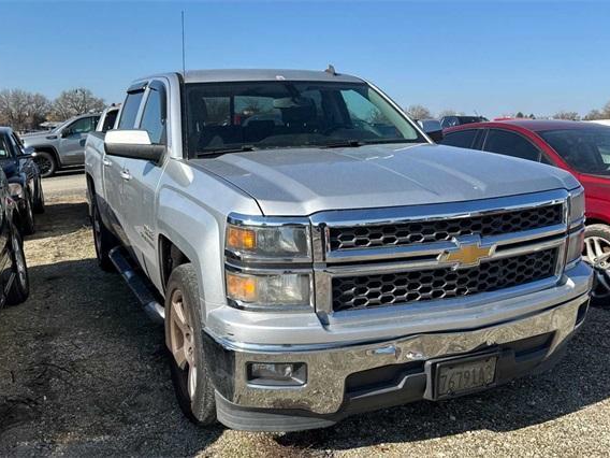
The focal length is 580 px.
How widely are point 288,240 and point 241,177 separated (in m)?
0.56

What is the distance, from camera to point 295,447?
2.85 metres

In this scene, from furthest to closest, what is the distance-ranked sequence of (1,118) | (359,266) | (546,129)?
(1,118) → (546,129) → (359,266)

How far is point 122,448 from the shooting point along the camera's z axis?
2.91m

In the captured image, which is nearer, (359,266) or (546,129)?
(359,266)

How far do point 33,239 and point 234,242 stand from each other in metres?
6.91

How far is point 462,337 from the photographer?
247cm

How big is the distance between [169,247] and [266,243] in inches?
50.6

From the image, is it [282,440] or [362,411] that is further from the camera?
[282,440]

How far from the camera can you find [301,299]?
235cm

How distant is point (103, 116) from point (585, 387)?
225 inches

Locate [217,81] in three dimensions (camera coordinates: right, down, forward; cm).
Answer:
(-60, -100, 394)

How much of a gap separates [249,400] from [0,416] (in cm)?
174

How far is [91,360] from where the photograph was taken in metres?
3.97

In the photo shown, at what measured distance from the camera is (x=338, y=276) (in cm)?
234

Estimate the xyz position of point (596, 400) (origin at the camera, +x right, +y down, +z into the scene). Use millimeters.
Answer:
(1666, 979, 3294)

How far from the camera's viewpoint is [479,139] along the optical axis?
6357 millimetres

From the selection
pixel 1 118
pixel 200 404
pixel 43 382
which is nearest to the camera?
pixel 200 404

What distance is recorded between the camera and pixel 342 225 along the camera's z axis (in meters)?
2.31

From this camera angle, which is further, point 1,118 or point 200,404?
point 1,118

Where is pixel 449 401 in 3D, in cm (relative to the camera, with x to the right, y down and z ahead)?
(81, 97, 326)

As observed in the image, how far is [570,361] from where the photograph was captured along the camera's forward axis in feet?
12.3

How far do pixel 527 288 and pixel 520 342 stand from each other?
25 centimetres
